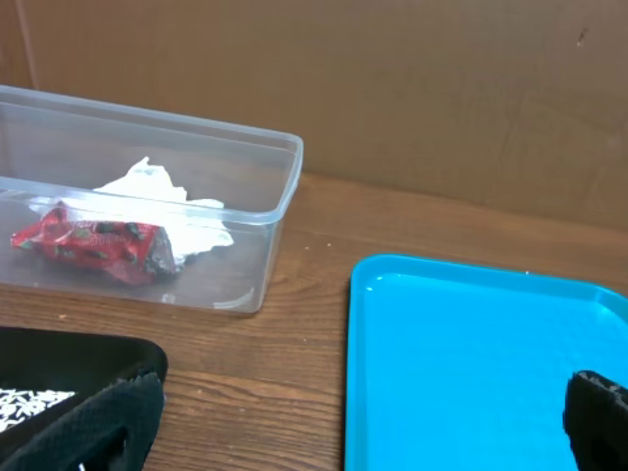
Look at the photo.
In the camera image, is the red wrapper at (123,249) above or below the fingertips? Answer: The red wrapper at (123,249) appears above the fingertips in the camera image.
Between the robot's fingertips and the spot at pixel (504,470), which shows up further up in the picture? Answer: In the picture, the robot's fingertips appear further up.
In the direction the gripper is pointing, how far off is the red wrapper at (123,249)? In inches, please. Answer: Roughly 7.9 inches.
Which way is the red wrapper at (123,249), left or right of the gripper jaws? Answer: I'm going with left.
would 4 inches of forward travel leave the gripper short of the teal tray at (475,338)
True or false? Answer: True.
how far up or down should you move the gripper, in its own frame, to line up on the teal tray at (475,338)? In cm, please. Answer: In the gripper's frame, the vertical correction needed to align with the teal tray at (475,338) is 17.1 centimetres down.
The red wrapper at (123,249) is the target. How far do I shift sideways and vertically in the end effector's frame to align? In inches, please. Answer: Move the gripper 6.9 inches left and 2.8 inches down.
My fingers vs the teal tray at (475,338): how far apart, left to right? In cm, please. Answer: Close to 9.6 centimetres right.
